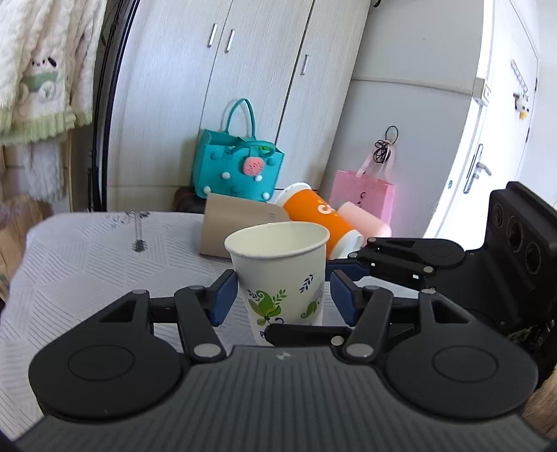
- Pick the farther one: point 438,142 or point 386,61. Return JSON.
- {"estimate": "point 386,61"}
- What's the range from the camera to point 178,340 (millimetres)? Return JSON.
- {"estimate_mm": 185}
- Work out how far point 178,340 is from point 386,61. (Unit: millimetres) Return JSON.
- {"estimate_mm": 1305}
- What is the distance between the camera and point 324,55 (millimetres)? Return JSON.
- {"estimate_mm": 1013}
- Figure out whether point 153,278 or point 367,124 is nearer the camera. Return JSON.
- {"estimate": "point 153,278"}
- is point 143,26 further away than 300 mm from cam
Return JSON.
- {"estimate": true}
